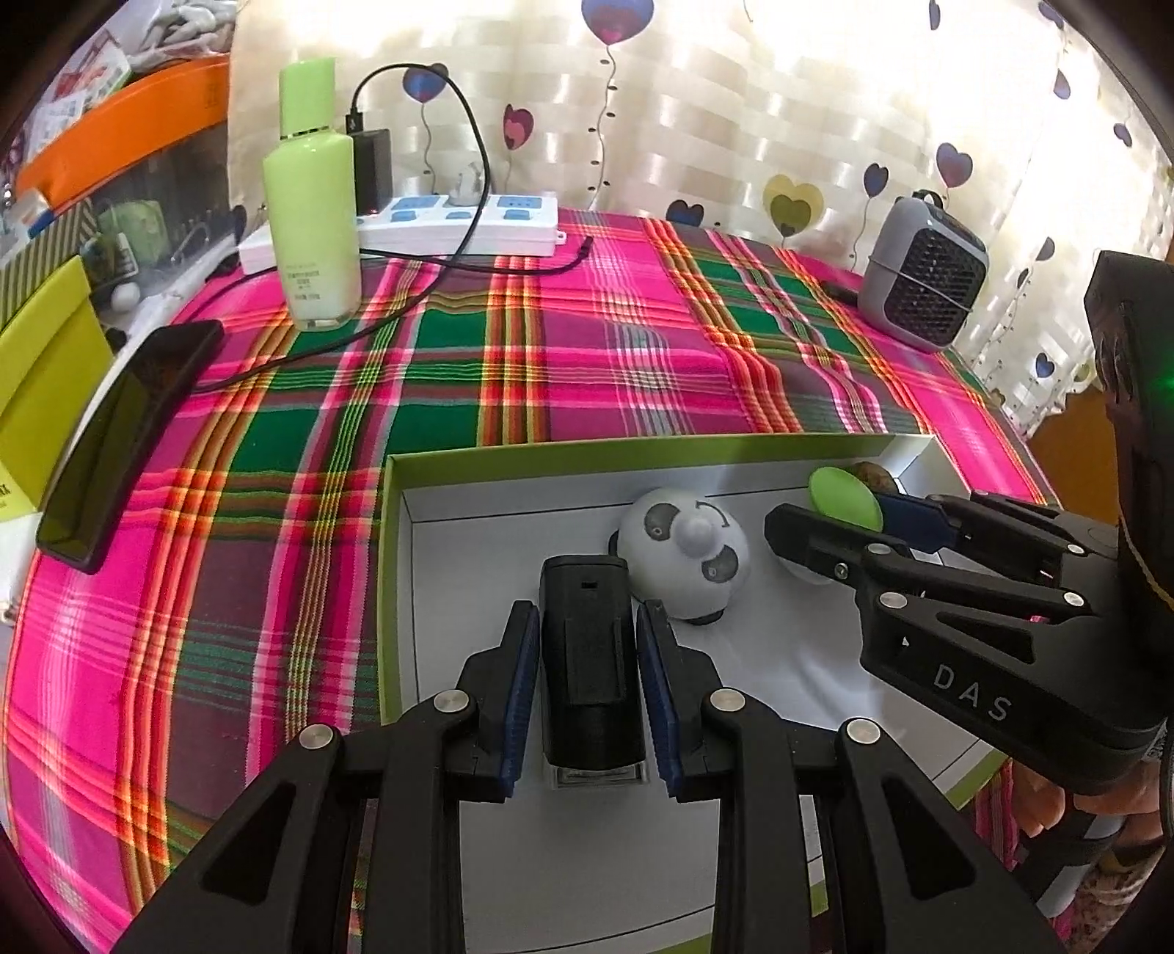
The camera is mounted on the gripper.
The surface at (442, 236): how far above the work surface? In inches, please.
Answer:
0.6 inches
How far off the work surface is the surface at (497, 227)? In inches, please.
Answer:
0.8 inches
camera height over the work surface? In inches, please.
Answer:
5.3 inches
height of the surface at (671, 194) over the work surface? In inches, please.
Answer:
0.9 inches
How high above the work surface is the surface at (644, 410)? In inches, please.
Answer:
0.0 inches
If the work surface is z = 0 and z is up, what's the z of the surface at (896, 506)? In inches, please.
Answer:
1.4 inches
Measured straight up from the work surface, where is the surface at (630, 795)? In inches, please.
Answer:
0.0 inches
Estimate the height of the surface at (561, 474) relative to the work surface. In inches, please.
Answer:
0.8 inches
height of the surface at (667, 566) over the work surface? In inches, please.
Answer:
0.7 inches
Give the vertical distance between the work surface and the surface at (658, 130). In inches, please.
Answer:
3.5 inches
